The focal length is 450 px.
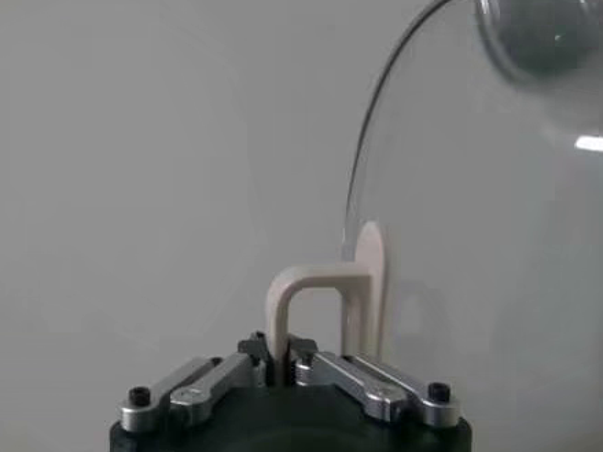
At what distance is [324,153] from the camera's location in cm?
57.9

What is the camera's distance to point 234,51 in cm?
55.8

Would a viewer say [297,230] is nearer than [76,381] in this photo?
Yes

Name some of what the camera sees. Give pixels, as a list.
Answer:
- cover (524, 241)

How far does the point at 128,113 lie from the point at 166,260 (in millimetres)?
205

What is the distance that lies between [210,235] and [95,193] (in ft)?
0.57

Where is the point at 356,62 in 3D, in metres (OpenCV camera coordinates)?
(0.064, -0.195, 0.556)

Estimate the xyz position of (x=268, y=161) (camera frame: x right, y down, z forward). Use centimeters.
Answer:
(-4.4, -8.3, 58.3)

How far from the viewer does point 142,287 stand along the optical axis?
2.047 feet

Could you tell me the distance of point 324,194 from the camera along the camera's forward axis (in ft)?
1.93

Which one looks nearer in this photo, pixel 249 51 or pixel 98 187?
pixel 249 51

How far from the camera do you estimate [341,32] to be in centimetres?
54.9

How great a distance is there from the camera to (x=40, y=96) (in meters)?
0.58

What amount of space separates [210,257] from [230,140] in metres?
0.16

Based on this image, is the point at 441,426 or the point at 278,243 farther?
the point at 278,243

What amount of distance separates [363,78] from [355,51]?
0.110 feet

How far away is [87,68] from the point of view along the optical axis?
22.48 inches

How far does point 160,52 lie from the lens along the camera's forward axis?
1.846ft
